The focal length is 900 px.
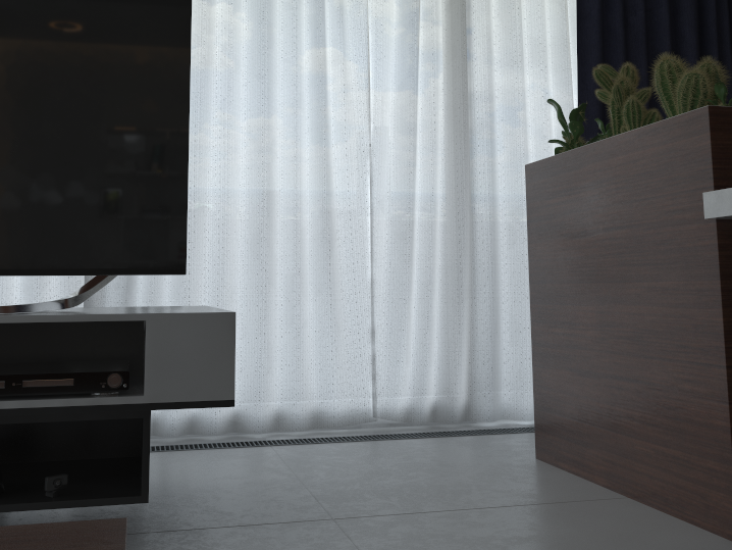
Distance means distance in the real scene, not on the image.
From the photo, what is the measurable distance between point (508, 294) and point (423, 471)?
3.92ft

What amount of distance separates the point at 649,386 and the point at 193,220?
1.84m

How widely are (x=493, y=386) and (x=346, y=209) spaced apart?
3.08 feet

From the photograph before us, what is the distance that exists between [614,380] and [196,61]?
199 cm

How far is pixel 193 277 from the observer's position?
347 centimetres

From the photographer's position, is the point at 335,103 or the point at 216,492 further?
the point at 335,103

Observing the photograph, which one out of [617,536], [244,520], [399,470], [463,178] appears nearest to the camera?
[617,536]

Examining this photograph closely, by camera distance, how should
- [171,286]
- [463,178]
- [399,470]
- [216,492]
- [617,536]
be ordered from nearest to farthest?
[617,536] → [216,492] → [399,470] → [171,286] → [463,178]

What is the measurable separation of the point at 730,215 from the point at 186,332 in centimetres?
121

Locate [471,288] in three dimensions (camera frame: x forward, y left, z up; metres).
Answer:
(3.79, -0.44, -0.05)

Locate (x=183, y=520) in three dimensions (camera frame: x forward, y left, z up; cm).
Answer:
(229, 44, -59)

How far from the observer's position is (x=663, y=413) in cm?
230

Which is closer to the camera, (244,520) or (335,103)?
(244,520)

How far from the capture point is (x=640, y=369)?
239 centimetres

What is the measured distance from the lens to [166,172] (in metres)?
2.18

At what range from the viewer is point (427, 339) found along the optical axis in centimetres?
370

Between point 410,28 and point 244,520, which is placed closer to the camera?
point 244,520

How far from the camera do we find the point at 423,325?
12.2 ft

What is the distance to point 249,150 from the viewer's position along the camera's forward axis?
141 inches

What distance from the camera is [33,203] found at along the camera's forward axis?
2103 millimetres

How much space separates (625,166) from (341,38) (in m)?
1.61

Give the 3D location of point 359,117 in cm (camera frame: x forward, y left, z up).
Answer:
(367, 3, 65)

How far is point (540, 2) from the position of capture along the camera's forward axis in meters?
3.86
